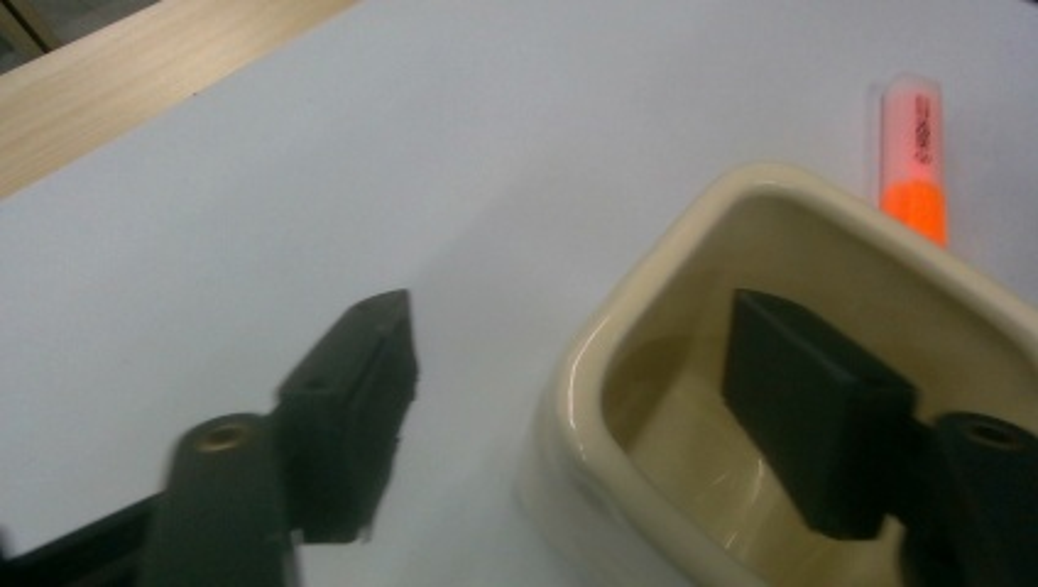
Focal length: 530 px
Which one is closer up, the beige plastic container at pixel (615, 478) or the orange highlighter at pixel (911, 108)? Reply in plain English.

The beige plastic container, I think.

